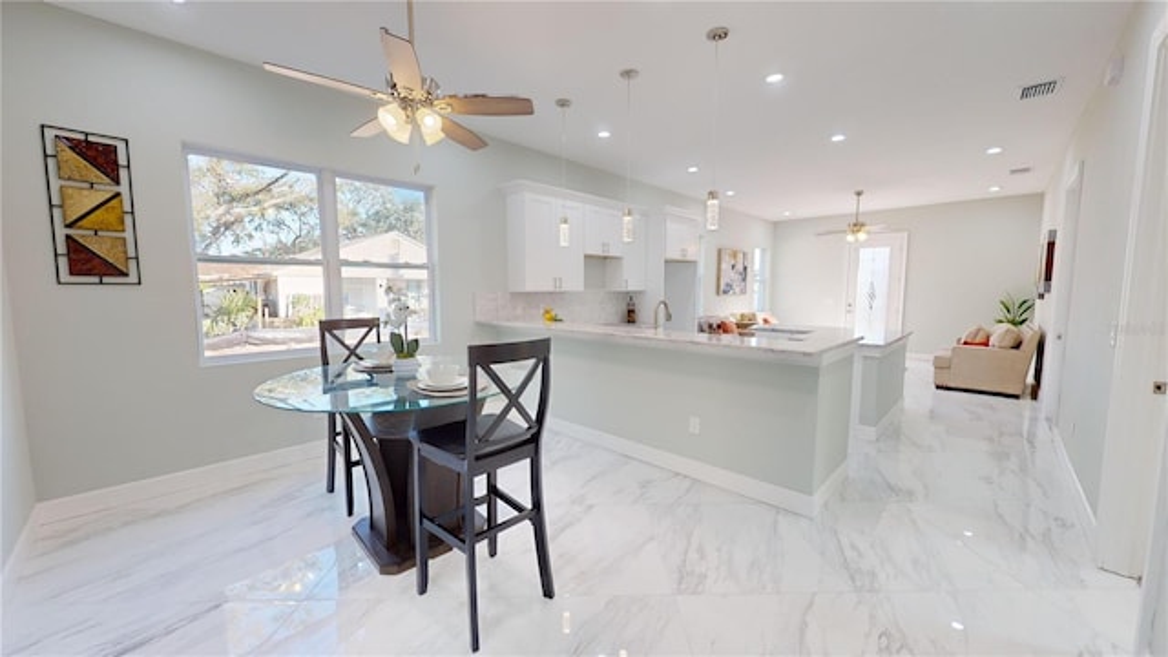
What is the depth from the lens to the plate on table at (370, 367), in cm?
245.5
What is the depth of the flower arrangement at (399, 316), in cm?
239.8
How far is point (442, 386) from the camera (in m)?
1.959
